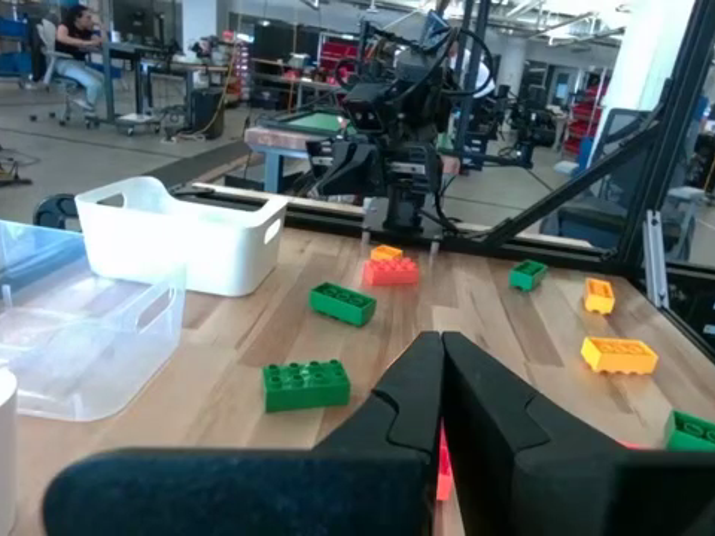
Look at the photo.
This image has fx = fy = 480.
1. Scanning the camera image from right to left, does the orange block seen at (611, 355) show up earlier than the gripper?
Yes.
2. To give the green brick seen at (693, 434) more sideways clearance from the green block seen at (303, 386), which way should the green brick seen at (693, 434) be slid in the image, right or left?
Right.
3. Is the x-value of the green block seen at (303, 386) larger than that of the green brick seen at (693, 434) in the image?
No.
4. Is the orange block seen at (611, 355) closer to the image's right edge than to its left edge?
Yes.
